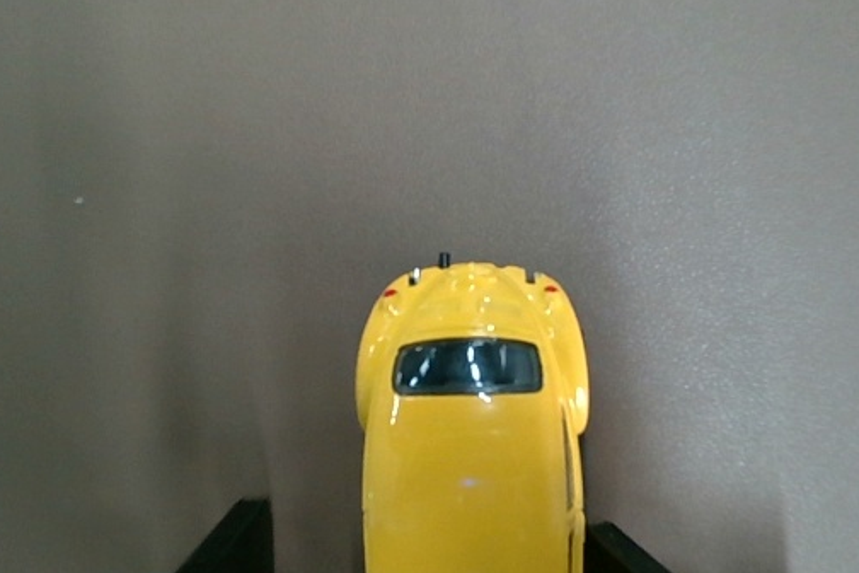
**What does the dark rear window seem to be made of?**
It seems to be made of shiny, dark clear plastic.

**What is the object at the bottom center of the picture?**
It is a yellow toy car.

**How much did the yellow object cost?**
The photo can't tell.

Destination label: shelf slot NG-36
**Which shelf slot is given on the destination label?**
The label gives shelf slot NG-36.

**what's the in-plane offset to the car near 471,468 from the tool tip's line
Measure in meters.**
In its own frame, the gripper should go toward the car near 471,468 by 0.010 m to the right and 0.033 m up.

